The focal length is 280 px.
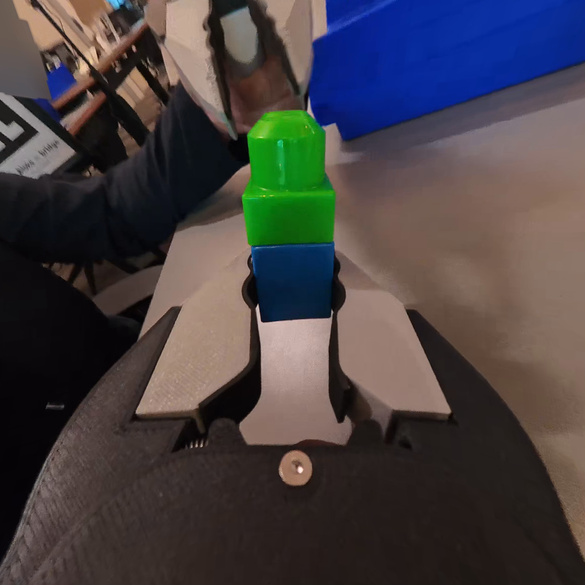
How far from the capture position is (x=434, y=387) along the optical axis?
0.228 feet

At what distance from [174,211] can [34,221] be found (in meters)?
0.164

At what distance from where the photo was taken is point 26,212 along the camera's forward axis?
32.4 centimetres

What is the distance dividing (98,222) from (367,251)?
335mm

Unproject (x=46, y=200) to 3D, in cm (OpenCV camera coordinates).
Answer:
(-29.4, -11.2, 32.8)

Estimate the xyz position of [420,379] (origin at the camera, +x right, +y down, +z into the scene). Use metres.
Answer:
(0.032, 0.021, 0.071)

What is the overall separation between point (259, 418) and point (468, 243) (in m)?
0.186

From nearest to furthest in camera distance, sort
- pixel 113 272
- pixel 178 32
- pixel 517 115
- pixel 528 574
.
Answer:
pixel 528 574
pixel 178 32
pixel 517 115
pixel 113 272

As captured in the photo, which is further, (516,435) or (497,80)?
(497,80)

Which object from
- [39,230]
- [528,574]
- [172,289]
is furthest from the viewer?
[39,230]

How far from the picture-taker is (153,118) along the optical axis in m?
3.487

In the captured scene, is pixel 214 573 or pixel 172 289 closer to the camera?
pixel 214 573

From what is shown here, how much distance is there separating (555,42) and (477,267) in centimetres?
19.8

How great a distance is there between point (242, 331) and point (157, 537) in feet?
0.157

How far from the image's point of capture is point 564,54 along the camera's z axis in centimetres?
20.8

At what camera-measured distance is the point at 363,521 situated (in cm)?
4.6

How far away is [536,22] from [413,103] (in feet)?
0.298

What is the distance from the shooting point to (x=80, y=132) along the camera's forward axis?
4.746 ft

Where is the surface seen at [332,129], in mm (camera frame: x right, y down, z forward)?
(49, -200, 327)

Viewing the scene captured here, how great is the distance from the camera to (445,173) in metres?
0.222

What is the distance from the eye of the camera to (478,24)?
19.5 cm

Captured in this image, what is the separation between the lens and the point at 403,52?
0.709 ft

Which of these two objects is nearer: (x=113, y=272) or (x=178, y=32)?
(x=178, y=32)
